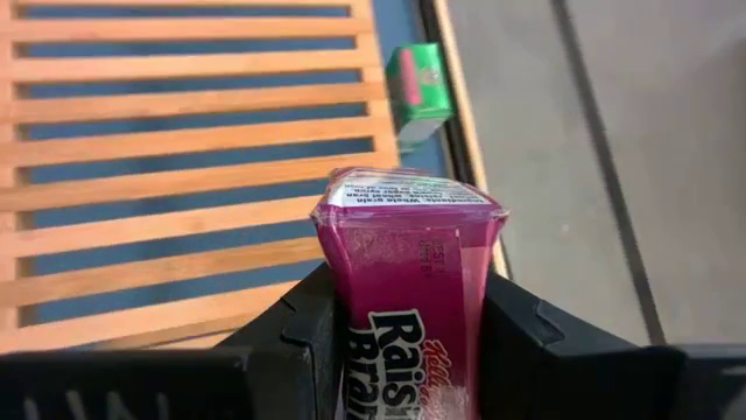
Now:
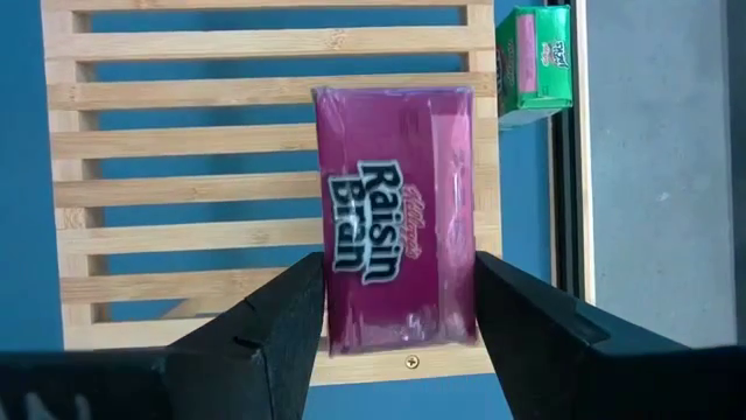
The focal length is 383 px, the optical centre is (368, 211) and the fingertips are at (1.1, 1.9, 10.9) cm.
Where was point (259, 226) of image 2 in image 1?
[193, 215]
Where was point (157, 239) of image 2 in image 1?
[89, 236]
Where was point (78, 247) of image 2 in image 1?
[4, 251]
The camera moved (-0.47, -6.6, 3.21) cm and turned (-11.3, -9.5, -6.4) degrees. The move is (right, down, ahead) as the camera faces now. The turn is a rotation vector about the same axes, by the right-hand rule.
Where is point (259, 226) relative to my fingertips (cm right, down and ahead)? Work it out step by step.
In image 1: (193, 215)
Lens distortion: small
Corrected for the turn = (193, 215) rotated by (11.3, 9.5, 6.4) degrees = (267, 125)
Parallax in y = 125 - 226 = -101 px
Pixels from centre = 125 - 211 = -86 px
Depth = (focal length × move down - pixels from centre × move ahead) / parallax = (383 × (-6.6) - (-86) × 3.21) / (-101) = (-2527.8 - (-276.06)) / (-101) = -2251.74 / (-101) = 22.3 cm
Right of the camera = (x - centre x) × depth / focal length = (259 - 368) × 22.3 / 383 = -6.3 cm
Down from the camera = (y - centre y) × depth / focal length = (226 - 211) × 22.3 / 383 = 0.9 cm
From the fingertips = (right, down, depth) - fingertips = (-6.3, 0.9, 22.3) - (1.1, 1.9, 10.9) = (-7.4, -1.0, 11.4) cm
Between the fingers? no
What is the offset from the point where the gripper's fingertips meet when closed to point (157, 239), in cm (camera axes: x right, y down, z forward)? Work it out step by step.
In image 1: (89, 236)
Lens distortion: small
Corrected for the turn = (89, 236) rotated by (11.3, 9.5, 6.4) degrees = (177, 136)
Parallax in y = 136 - 239 = -103 px
Pixels from centre = 136 - 211 = -75 px
Depth = (focal length × move down - pixels from centre × move ahead) / parallax = (383 × (-6.6) - (-75) × 3.21) / (-103) = (-2527.8 - (-240.75)) / (-103) = -2287.05 / (-103) = 22.2 cm
Right of the camera = (x - centre x) × depth / focal length = (157 - 368) × 22.2 / 383 = -12.2 cm
Down from the camera = (y - centre y) × depth / focal length = (239 - 211) × 22.2 / 383 = 1.6 cm
From the fingertips = (right, down, depth) - fingertips = (-12.2, 1.6, 22.2) - (1.1, 1.9, 10.9) = (-13.3, -0.3, 11.3) cm
Between the fingers? no
